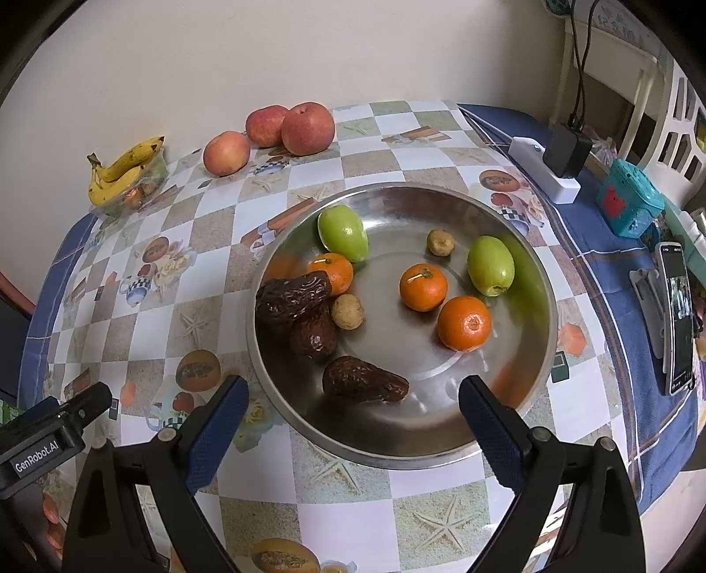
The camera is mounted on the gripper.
Can I get the width of the small tan fruit at (347, 313)?
0.9 inches

Calculate the distance from the white power strip at (525, 150) to the small tan fruit at (347, 313).
12.8 inches

Tell which is farther away: the steel bowl or the small tan fruit at (347, 313).
the small tan fruit

